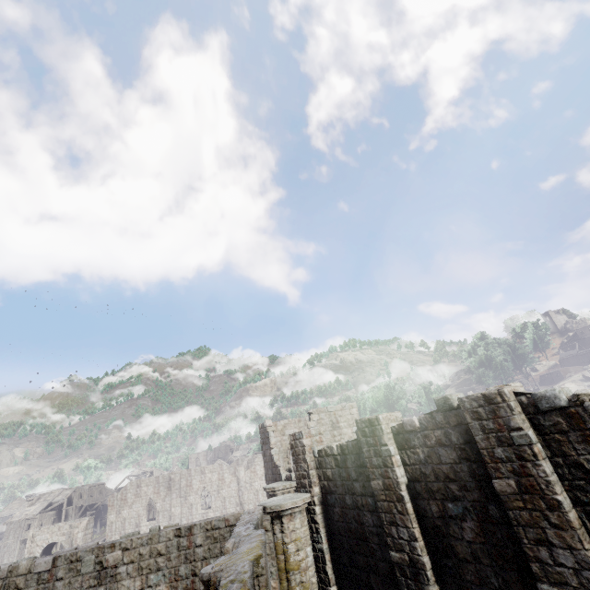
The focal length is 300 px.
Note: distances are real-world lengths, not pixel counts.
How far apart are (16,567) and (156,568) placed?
5.18m

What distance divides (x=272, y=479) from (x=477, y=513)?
1732cm

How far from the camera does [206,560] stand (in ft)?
36.3

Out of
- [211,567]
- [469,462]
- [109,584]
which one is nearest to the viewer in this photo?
[211,567]

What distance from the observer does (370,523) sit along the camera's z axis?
10.9 m

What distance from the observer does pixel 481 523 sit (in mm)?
7977

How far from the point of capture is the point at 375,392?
196 feet

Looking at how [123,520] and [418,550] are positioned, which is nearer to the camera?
[418,550]

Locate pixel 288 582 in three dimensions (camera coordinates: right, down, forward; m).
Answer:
(-0.27, 11.07, 11.38)

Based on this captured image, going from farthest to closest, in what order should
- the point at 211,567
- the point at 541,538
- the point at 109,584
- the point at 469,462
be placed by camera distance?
the point at 109,584
the point at 469,462
the point at 211,567
the point at 541,538

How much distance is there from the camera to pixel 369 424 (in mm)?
10906

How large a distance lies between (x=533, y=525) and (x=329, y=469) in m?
7.65

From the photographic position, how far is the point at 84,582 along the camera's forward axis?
10.7 metres

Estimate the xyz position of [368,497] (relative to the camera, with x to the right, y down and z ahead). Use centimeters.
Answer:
(274, 758, 1105)

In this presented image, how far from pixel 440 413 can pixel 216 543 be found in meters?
9.76

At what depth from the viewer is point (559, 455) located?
271 inches

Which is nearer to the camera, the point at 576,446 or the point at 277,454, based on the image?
the point at 576,446

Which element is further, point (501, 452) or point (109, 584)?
point (109, 584)

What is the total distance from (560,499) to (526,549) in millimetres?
1532

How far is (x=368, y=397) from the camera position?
58.3 m

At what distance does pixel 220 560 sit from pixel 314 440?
24.6 ft

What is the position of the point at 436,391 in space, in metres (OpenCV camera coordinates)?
(30.33, 20.64, 63.22)

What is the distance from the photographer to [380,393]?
2375 inches
